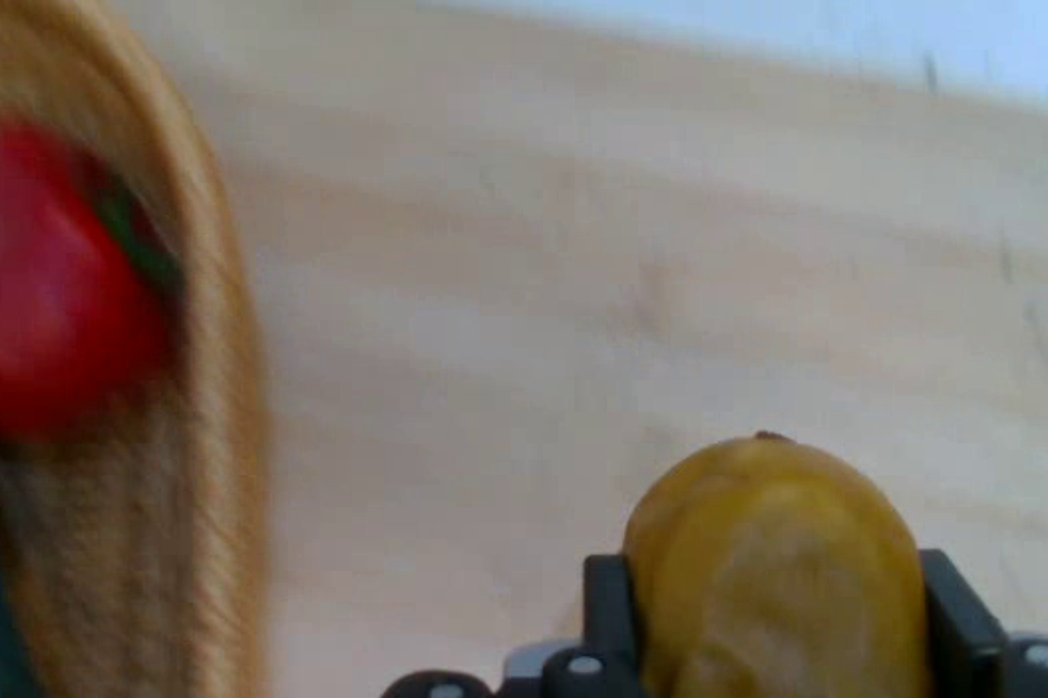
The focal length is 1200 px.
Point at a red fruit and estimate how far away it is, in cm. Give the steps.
Pixel: (18, 273)
Edges: (42, 132), (42, 432)
Size in pixels = 432 - 132 = 300 px
Physical size: about 8.1 cm
Distance from the camera = focal length * physical size / size in pixels = 1200 * 8.1 / 300 = 32.4 cm
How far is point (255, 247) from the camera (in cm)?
37.4
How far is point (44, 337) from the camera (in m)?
0.31
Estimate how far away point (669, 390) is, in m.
0.34
